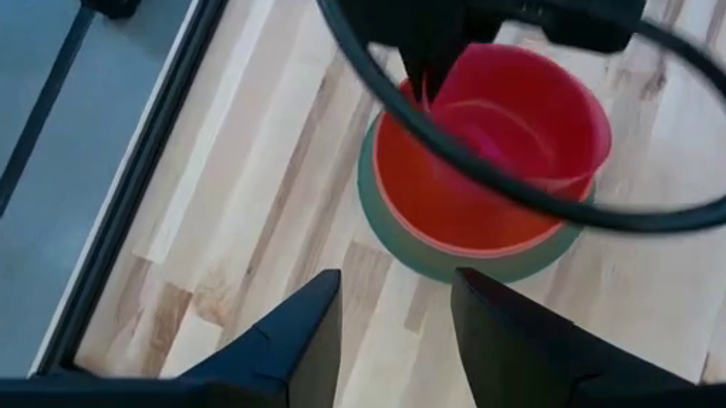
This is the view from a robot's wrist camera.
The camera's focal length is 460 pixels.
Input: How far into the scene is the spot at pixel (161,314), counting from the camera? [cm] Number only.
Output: 44.9
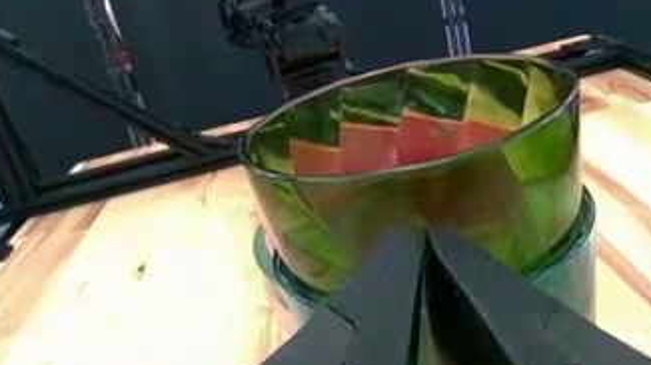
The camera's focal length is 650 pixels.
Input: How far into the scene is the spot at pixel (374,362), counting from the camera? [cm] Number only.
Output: 6.3
